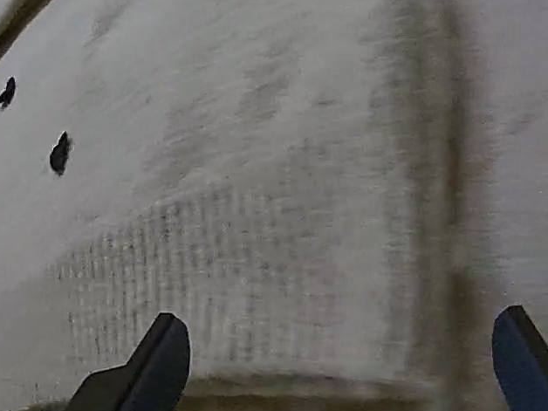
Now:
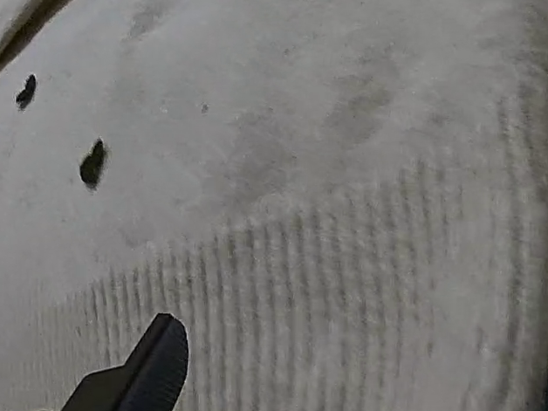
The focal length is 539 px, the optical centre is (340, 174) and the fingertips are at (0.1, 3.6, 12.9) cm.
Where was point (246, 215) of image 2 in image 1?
[176, 190]
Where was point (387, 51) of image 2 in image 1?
[289, 44]
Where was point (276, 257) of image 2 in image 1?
[198, 224]
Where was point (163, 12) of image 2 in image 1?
[119, 16]
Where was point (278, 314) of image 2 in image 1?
[200, 272]
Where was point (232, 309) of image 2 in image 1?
[164, 270]
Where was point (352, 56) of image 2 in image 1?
[262, 50]
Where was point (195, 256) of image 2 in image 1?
[136, 227]
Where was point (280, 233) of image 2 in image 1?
[201, 203]
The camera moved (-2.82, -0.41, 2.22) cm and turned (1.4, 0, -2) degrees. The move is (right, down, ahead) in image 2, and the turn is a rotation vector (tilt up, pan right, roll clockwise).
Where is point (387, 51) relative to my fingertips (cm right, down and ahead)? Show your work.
Match in image 1: (289, 44)
Lens distortion: small
With the camera's turn undone = (289, 44) rotated by (-1.4, 0, 2) degrees = (294, 56)
Disparity in x = 294 - 387 = -93 px
Pixels from centre = 294 - 340 = -46 px
Depth = (focal length * move right - pixels from centre * move ahead) / disparity = (539 * (-2.82) - (-46) * 2.22) / (-93) = (-1519.98 - (-102.12)) / (-93) = -1417.86 / (-93) = 15.2 cm
Right of the camera = (x - centre x) * depth / focal length = (387 - 340) * 15.2 / 539 = 1.3 cm
Down from the camera = (y - centre y) * depth / focal length = (51 - 174) * 15.2 / 539 = -3.5 cm
Offset = (right, down, depth) - fingertips = (1.3, -3.5, 15.2) - (0.1, 3.6, 12.9) = (1.2, -7.1, 2.3) cm
Would closing now pinch that exact spot? no
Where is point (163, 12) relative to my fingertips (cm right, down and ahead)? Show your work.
Match in image 1: (119, 16)
Lens distortion: too large to triangulate
Estimated depth ~ 22.4 cm
Right of the camera ~ -7.9 cm
Down from the camera ~ -7.2 cm
Offset = (right, down, depth) - fingertips = (-7.9, -7.2, 22.4) - (0.1, 3.6, 12.9) = (-8.0, -10.8, 9.5) cm
Would closing now pinch that exact spot? no
